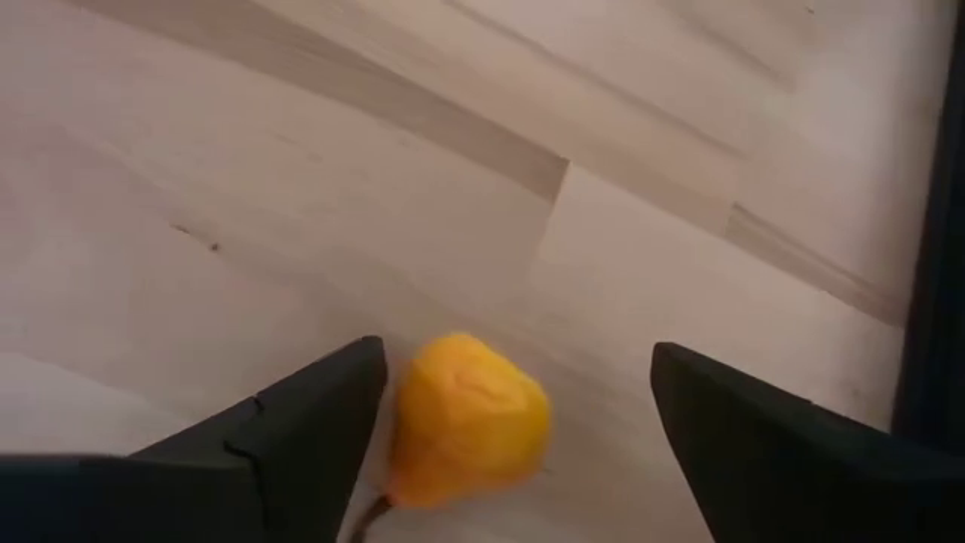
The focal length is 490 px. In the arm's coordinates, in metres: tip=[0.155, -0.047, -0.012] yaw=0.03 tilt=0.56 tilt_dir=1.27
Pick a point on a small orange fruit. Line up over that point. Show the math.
Small orange fruit: at (459, 415)
Spot straight below the gripper: (517, 357)
Offset right in the image ≈ -0.018 m
Offset up in the image ≈ -0.010 m
Image right, in the arm's axes = (cos(yaw), sin(yaw)) = (cos(0.03), sin(0.03)) = (1.000, 0.030)
Image up, in the arm's axes = (-sin(yaw), cos(yaw)) = (-0.030, 1.000)
Move = offset right × image right + offset up × image up = -0.018 × (1.000, 0.030) + (-0.010) × (-0.030, 1.000) = (-0.018, -0.011) m
Goal = tip + move = (0.155, -0.047) + (-0.018, -0.011) = (0.137, -0.058) m
Distance to move = √((-0.018)² + (-0.011)²) = 0.021 m
Already lined up (within 0.02 m)? 0.021 ≥ 0.02, so no
